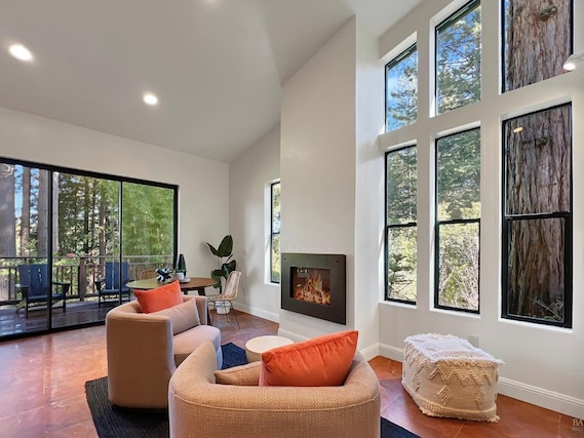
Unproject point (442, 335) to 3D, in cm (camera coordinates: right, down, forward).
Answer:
(136, 106, 282)

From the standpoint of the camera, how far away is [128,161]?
16.1 ft

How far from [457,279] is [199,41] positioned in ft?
12.1

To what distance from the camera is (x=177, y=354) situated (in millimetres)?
2366

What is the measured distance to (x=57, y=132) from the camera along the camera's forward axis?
4.21m

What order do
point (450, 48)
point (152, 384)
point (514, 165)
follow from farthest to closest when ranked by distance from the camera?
point (450, 48), point (514, 165), point (152, 384)

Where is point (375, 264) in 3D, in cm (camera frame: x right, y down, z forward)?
(96, 53, 360)

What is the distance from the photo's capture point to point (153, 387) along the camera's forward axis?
2209 millimetres

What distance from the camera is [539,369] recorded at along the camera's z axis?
2.52 metres

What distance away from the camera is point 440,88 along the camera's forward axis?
339 centimetres

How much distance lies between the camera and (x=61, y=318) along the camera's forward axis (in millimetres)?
4499

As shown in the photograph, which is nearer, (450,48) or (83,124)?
(450,48)

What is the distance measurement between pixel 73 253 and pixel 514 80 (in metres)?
5.89

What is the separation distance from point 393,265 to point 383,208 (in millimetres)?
681

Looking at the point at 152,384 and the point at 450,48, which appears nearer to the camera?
the point at 152,384

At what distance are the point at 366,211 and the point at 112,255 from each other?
4.10 m

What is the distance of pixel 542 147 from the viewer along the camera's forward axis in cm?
271

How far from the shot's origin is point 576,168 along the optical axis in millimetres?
2433

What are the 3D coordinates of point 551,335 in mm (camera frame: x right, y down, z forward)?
(2024, 914, 2470)

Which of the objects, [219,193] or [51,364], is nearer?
[51,364]

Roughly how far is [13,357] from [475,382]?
15.2 feet

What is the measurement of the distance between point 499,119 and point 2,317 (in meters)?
6.43

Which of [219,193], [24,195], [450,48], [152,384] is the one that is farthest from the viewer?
[219,193]
